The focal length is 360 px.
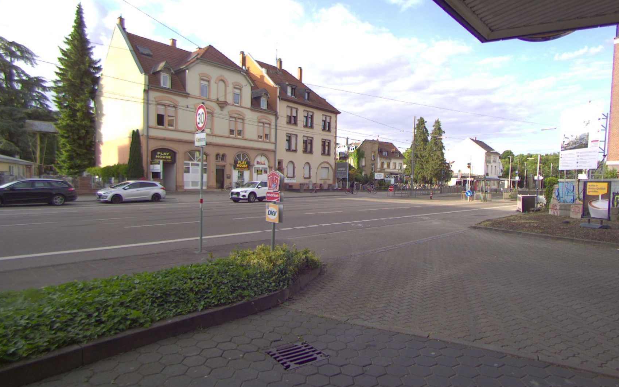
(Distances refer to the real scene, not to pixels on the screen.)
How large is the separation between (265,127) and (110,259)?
1485 inches

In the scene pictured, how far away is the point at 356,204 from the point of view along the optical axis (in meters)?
23.8

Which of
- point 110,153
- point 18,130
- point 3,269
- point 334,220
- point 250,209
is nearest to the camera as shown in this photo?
point 3,269

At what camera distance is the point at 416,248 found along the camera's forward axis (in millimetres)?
9213

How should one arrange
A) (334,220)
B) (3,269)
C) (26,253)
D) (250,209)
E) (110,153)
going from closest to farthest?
(3,269), (26,253), (334,220), (250,209), (110,153)

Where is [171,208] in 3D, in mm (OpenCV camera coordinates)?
(-6909, 730, 18166)

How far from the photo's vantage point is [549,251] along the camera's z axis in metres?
8.27

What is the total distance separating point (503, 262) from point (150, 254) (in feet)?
24.4

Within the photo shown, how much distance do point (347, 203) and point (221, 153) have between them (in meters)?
19.6

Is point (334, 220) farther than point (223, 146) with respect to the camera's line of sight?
No

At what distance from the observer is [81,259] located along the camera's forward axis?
23.8 feet

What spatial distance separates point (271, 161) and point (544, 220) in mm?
34512

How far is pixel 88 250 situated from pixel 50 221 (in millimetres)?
5516

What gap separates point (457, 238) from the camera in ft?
35.3

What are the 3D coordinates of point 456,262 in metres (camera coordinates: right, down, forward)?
(3.14, 1.40, 7.55)

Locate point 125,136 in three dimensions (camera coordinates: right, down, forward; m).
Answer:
(-17.71, -5.28, 35.19)

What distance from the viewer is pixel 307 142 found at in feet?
164

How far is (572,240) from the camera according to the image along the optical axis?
9.48m

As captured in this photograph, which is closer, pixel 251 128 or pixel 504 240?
pixel 504 240

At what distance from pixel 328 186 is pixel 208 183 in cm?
1663

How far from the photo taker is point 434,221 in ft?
52.8

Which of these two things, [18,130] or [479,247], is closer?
[479,247]

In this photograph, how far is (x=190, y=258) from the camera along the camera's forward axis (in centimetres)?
769
